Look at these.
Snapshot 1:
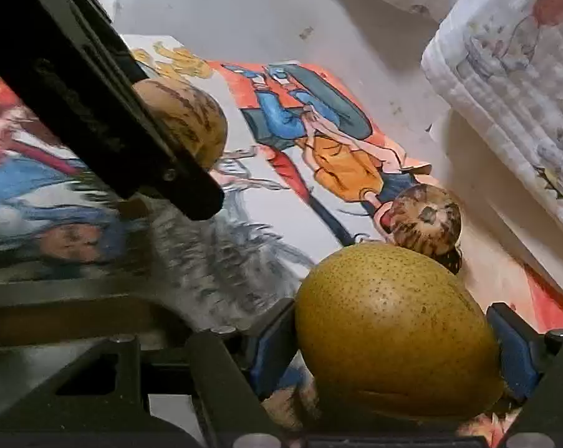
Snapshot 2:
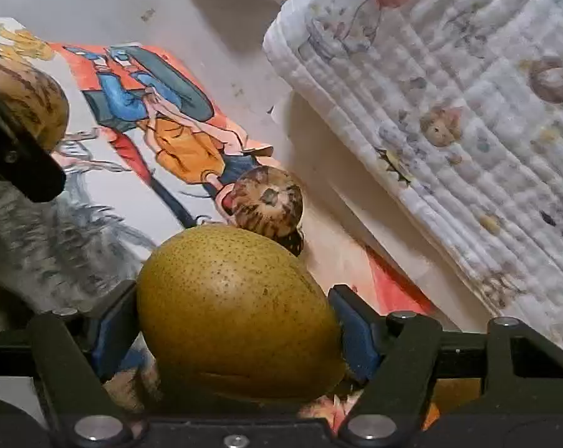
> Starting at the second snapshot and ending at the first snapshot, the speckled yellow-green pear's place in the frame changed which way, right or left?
right
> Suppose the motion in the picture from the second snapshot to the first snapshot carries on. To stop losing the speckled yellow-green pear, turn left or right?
right
